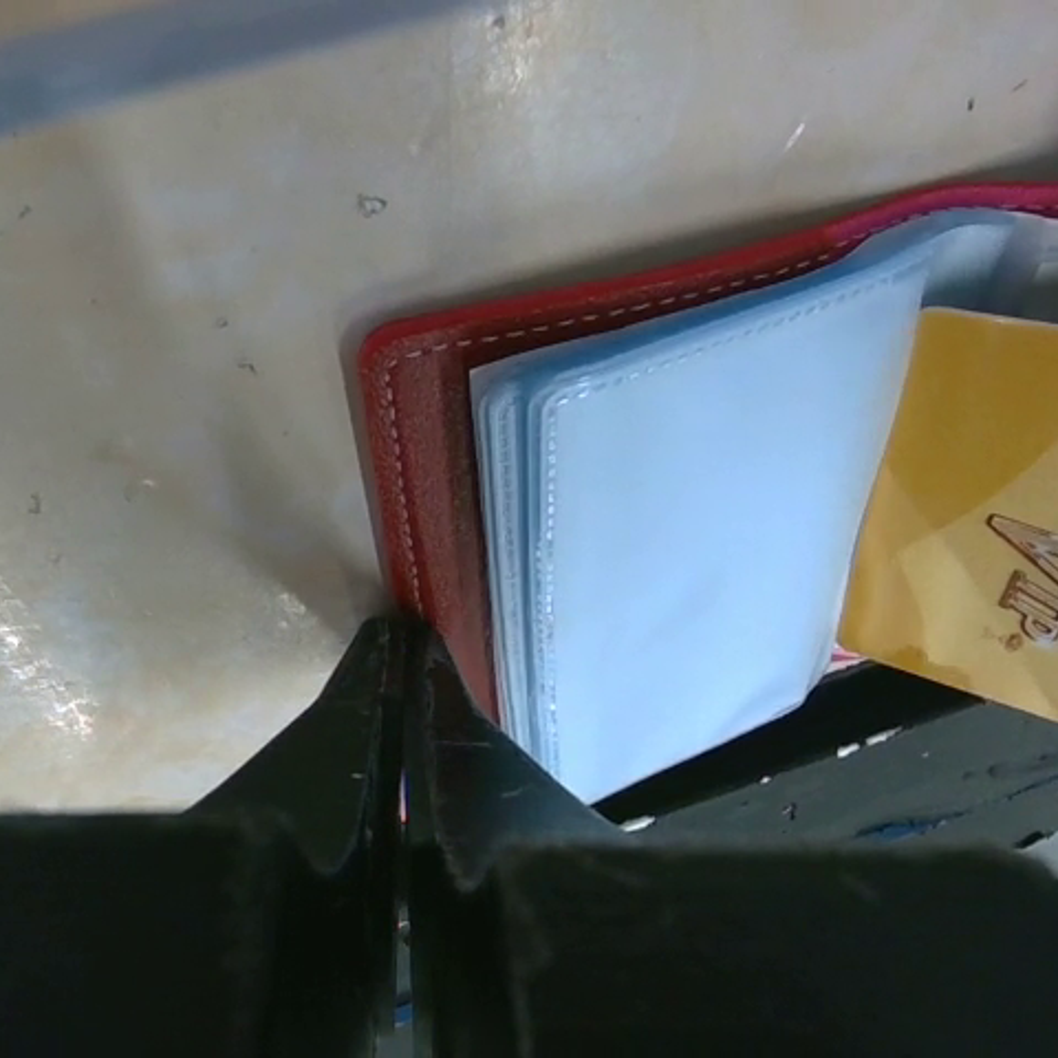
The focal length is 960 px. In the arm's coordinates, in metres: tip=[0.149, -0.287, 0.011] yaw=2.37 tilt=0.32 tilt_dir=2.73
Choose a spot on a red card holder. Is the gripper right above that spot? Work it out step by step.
Red card holder: at (430, 419)
Going straight down, the gripper lands at: (395, 644)
Gap right in the image ≈ 0.003 m
Gap up in the image ≈ 0.045 m
Image right, in the arm's axes = (cos(yaw), sin(yaw)) = (cos(2.37), sin(2.37)) = (-0.717, 0.697)
Image up, in the arm's axes = (-sin(yaw), cos(yaw)) = (-0.697, -0.717)
Move = gap right × image right + gap up × image up = 0.003 × (-0.717, 0.697) + 0.045 × (-0.697, -0.717) = (-0.034, -0.030) m
Target = tip + move = (0.149, -0.287) + (-0.034, -0.030) = (0.115, -0.317) m
Length of the move = √((-0.034)² + (-0.030)²) = 0.045 m
Lined up (within 0.02 m)? 0.045 ≥ 0.02, so no
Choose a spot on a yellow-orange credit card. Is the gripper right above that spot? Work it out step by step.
Yellow-orange credit card: at (1026, 552)
Going straight down, the gripper lands at: (395, 644)
Gap right in the image ≈ 0.089 m
Gap up in the image ≈ 0.019 m
Image right, in the arm's axes = (cos(yaw), sin(yaw)) = (cos(2.37), sin(2.37)) = (-0.717, 0.697)
Image up, in the arm's axes = (-sin(yaw), cos(yaw)) = (-0.697, -0.717)
Move = gap right × image right + gap up × image up = 0.089 × (-0.717, 0.697) + 0.019 × (-0.697, -0.717) = (-0.077, 0.048) m
Target = tip + move = (0.149, -0.287) + (-0.077, 0.048) = (0.072, -0.239) m
Length of the move = √((-0.077)² + 0.048²) = 0.091 m
Lined up (within 0.02 m)? 0.091 ≥ 0.02, so no
